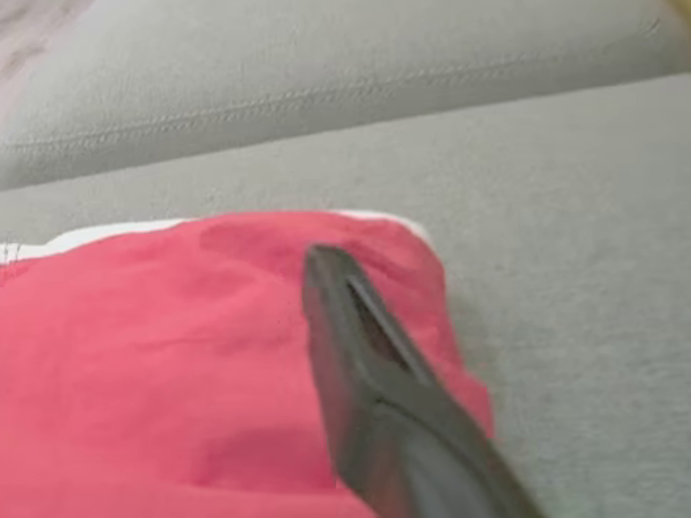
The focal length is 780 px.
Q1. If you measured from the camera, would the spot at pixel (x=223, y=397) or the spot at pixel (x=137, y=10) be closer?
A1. spot at pixel (x=223, y=397)

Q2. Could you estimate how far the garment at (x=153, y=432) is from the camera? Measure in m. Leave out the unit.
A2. 0.186

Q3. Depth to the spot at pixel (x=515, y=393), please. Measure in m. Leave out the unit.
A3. 0.243

